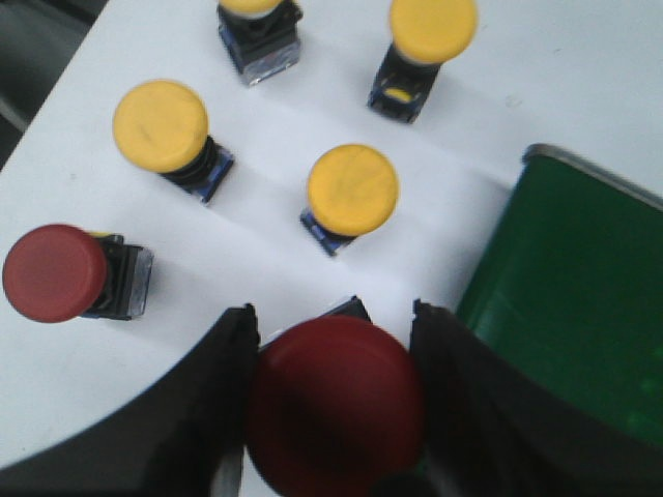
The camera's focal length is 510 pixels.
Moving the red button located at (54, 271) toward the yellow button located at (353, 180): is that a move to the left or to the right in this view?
Right.
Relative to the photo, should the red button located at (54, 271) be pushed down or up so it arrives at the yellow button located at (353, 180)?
Up.
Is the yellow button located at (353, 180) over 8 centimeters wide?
No.
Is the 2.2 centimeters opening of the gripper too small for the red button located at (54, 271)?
Yes.
